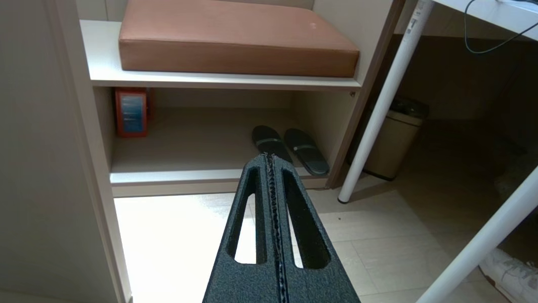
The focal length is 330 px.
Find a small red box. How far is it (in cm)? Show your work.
Pixel: (132, 110)
Edges: (115, 113), (147, 111)
Size in pixels = sqrt((147 - 115)^2 + (113 - 111)^2) = 32 px
True size: about 11.3 cm
Depth = focal length * true size / size in pixels = 330 * 11.3 / 32 = 116.5 cm
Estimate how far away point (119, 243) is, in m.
0.703
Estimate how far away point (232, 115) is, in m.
1.419
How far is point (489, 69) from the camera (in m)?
1.612
